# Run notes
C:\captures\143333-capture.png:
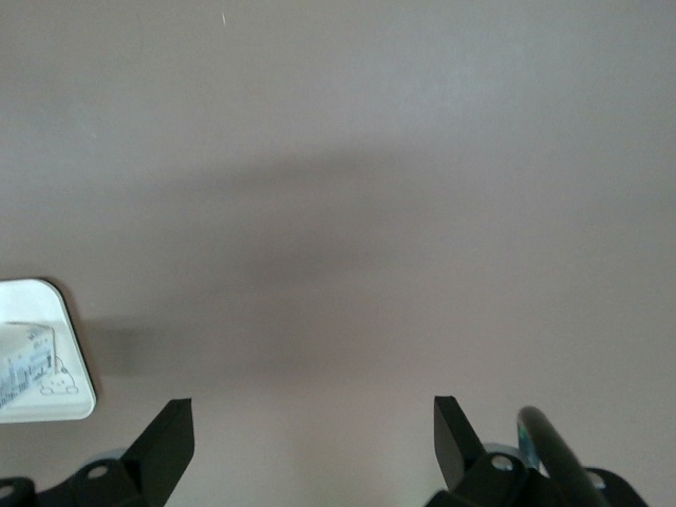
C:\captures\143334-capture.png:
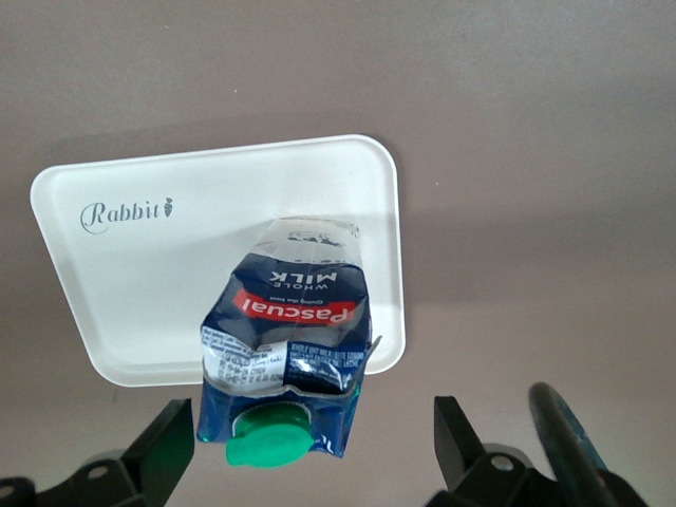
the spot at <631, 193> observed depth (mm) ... 325
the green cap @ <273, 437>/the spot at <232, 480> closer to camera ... green cap @ <273, 437>
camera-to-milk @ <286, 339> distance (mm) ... 167
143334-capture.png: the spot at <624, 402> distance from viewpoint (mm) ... 399
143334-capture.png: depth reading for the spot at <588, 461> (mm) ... 97
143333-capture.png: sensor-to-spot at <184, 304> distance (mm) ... 533
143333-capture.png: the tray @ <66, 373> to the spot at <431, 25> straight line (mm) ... 651
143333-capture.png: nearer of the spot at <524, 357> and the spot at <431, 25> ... spot at <431, 25>
